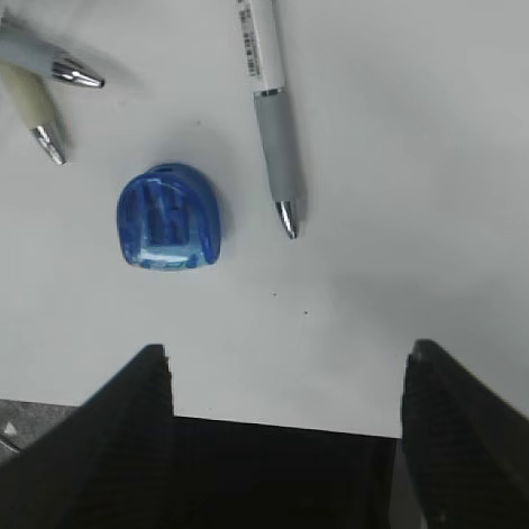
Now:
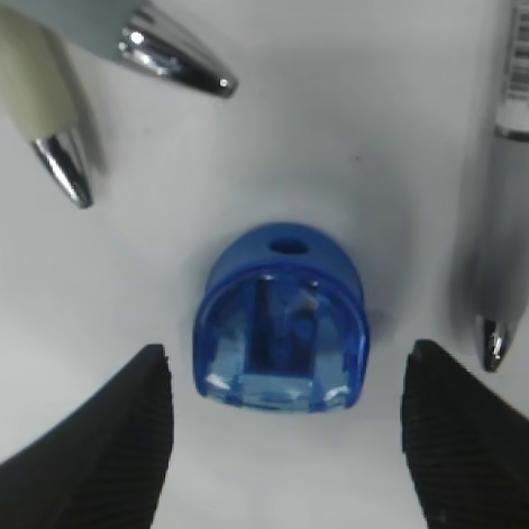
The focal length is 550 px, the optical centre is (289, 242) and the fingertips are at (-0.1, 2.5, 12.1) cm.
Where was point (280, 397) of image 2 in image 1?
[169, 260]
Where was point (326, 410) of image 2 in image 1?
[197, 266]
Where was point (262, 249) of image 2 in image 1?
[148, 171]
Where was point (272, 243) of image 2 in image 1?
[156, 170]
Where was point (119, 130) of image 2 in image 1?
[76, 121]
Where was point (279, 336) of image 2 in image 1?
[164, 224]
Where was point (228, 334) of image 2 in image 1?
[136, 225]
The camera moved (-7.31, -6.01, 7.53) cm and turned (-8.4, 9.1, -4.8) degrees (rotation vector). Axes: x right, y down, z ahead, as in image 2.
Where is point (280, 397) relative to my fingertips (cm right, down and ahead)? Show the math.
In image 1: (169, 260)
Lens distortion: small
With the camera's turn undone = (169, 260) rotated by (8.4, -9.1, 4.8) degrees = (74, 163)
Shift in y = 163 - 397 = -234 px
Pixels from centre = 163 - 242 = -79 px
Depth = (focal length * move down - pixels from centre * move ahead) / shift = (550 * (-6.01) - (-79) * 7.53) / (-234) = (-3305.5 - (-594.87)) / (-234) = -2710.63 / (-234) = 11.6 cm
Right of the camera = (x - centre x) * depth / focal length = (280 - 289) * 11.6 / 550 = -0.2 cm
Down from the camera = (y - centre y) * depth / focal length = (397 - 242) * 11.6 / 550 = 3.3 cm
From the fingertips = (right, down, depth) - fingertips = (-0.2, 3.3, 11.6) - (-0.1, 2.5, 12.1) = (-0.1, 0.8, -0.5) cm
Between the fingers? yes
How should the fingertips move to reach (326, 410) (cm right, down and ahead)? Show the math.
In image 1: (197, 266)
Lens distortion: small
With the camera's turn undone = (197, 266) rotated by (8.4, -9.1, 4.8) degrees = (105, 172)
Shift in y = 172 - 410 = -238 px
Pixels from centre = 172 - 242 = -70 px
Depth = (focal length * move down - pixels from centre * move ahead) / shift = (550 * (-6.01) - (-70) * 7.53) / (-238) = (-3305.5 - (-527.1)) / (-238) = -2778.4 / (-238) = 11.7 cm
Right of the camera = (x - centre x) * depth / focal length = (326 - 289) * 11.7 / 550 = 0.8 cm
Down from the camera = (y - centre y) * depth / focal length = (410 - 242) * 11.7 / 550 = 3.6 cm
From the fingertips = (right, down, depth) - fingertips = (0.8, 3.6, 11.7) - (-0.1, 2.5, 12.1) = (0.9, 1.1, -0.4) cm
Between the fingers? yes
